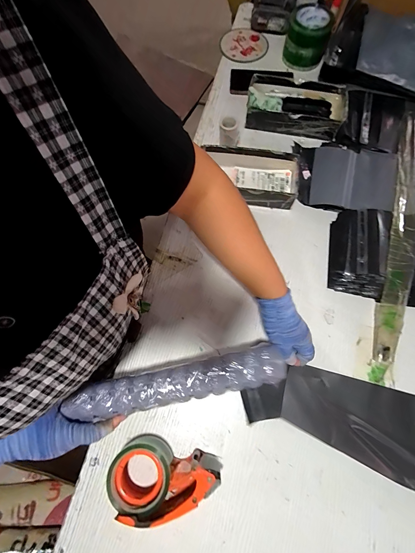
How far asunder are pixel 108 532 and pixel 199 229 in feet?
1.623

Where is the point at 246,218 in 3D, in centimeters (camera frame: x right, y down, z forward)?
(5.6, -8.1, 37.0)

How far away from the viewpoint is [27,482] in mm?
790

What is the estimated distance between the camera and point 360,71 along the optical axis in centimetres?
61.4

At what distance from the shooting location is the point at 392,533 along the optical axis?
0.386m

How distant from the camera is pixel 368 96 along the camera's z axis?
66.3 centimetres

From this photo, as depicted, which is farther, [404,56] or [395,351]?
[404,56]

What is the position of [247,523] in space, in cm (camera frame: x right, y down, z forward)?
(6.3, 38.9, 39.7)

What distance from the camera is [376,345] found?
47.4 cm

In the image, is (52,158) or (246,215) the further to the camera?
(246,215)

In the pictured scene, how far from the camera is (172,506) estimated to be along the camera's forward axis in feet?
1.230

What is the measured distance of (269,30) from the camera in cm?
73.4

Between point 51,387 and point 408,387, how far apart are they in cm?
55.5

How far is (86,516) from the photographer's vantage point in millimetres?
405

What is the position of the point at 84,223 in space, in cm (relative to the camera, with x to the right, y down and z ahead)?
(-10.3, -4.4, 22.0)

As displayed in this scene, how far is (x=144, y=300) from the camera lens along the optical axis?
0.515 meters

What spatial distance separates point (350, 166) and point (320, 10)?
0.410 meters

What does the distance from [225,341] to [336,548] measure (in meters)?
0.352

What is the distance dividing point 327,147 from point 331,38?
277 millimetres

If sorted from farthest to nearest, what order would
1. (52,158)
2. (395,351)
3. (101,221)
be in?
(395,351) > (101,221) > (52,158)

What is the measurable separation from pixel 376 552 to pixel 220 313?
43.5 cm

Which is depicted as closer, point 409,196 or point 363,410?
point 363,410

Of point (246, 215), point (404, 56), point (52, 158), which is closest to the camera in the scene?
point (52, 158)
